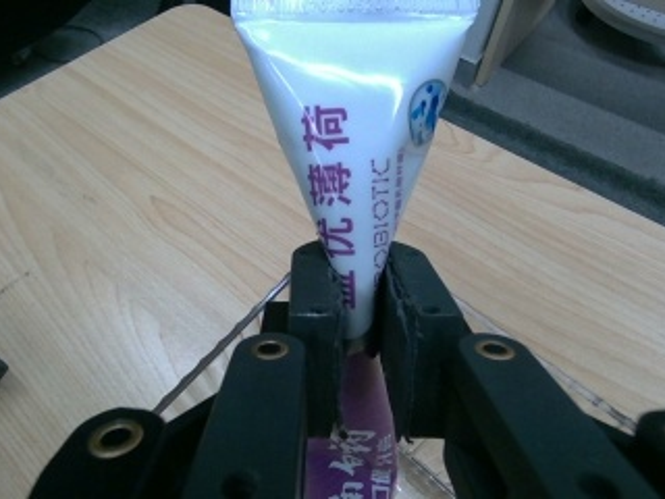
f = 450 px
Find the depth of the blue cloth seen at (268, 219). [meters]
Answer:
can't see any blue cloth
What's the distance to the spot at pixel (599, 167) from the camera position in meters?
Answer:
about 1.163 m
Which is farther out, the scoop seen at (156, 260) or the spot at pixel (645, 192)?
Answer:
no scoop in view
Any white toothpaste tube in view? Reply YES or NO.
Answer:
YES
